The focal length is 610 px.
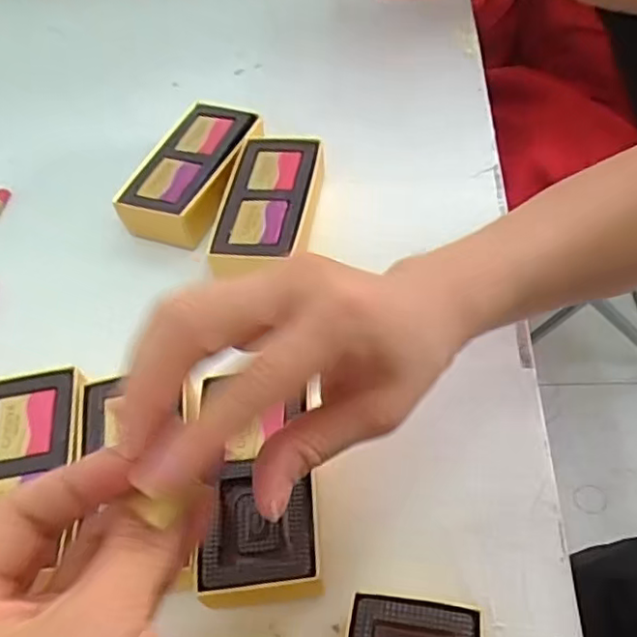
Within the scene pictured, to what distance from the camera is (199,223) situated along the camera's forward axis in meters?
0.417

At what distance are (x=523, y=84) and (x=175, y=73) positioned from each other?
0.421 m

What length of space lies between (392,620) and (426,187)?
295mm

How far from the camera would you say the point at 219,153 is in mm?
447

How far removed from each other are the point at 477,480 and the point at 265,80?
0.397 m

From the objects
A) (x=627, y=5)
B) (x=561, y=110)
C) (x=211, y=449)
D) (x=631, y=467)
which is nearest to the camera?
(x=211, y=449)

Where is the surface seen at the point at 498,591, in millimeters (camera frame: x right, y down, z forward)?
(84, 128, 278)

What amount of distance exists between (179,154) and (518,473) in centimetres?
31.4

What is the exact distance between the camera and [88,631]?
156 millimetres

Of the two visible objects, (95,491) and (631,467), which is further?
(631,467)

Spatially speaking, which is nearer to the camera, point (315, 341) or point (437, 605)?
point (315, 341)

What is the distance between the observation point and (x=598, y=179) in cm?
32.5

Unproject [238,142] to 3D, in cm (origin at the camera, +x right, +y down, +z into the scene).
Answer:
(-5.7, -12.5, 45.3)

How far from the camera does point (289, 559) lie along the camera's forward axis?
0.267 m

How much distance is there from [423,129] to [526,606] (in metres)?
0.349

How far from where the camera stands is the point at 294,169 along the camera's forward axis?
0.425 meters

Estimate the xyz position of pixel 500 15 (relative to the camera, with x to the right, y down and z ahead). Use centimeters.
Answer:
(23.9, -39.5, 83.5)

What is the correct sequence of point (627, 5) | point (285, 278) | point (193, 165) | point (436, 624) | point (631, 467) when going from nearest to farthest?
point (285, 278), point (436, 624), point (193, 165), point (627, 5), point (631, 467)

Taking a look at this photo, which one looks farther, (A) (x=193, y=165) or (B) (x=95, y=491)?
(A) (x=193, y=165)

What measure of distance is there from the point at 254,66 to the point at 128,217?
21.4 centimetres

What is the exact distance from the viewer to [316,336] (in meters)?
0.192

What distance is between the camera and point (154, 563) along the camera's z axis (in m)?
0.182

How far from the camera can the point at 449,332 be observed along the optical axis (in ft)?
0.803
